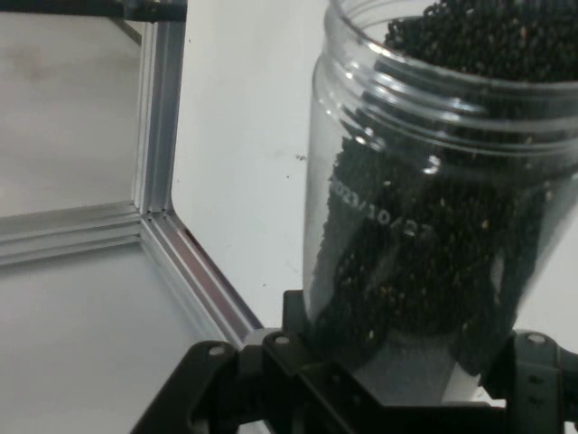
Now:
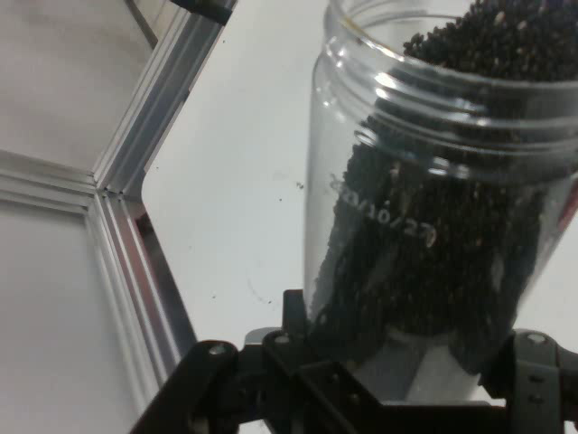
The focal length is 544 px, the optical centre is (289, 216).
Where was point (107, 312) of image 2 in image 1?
[187, 323]
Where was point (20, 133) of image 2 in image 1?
[59, 187]
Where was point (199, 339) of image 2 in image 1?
[265, 328]
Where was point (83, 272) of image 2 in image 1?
[155, 294]
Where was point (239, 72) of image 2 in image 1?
[213, 65]
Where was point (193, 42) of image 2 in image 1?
[171, 47]
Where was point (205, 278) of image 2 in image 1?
[251, 271]
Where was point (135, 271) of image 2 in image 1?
[199, 278]
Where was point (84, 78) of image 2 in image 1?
[99, 112]
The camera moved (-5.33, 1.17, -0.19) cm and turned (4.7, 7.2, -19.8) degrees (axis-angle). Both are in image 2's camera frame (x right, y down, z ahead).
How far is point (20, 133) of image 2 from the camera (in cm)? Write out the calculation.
Same point in image 1: (59, 187)
Lens distortion: small
Without the rotation = (59, 187) rotated by (-4.7, -7.2, 19.8) degrees = (-6, 138)
Parallax in x = -6 - 20 = -26 px
Pixels from centre = -6 - 289 = -295 px
Depth = (focal length * move right - pixels from centre * move ahead) / parallax = (544 * (-5.33) - (-295) * (-0.19)) / (-26) = (-2899.52 - 56.05) / (-26) = -2955.57 / (-26) = 113.7 cm
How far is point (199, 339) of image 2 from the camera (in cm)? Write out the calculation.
Same point in image 1: (265, 328)
Lens distortion: small
Without the rotation = (265, 328) rotated by (-4.7, -7.2, 19.8) degrees = (150, 350)
Parallax in x = 150 - 199 = -49 px
Pixels from centre = 150 - 289 = -139 px
Depth = (focal length * move right - pixels from centre * move ahead) / parallax = (544 * (-5.33) - (-139) * (-0.19)) / (-49) = (-2899.52 - 26.41) / (-49) = -2925.93 / (-49) = 59.7 cm
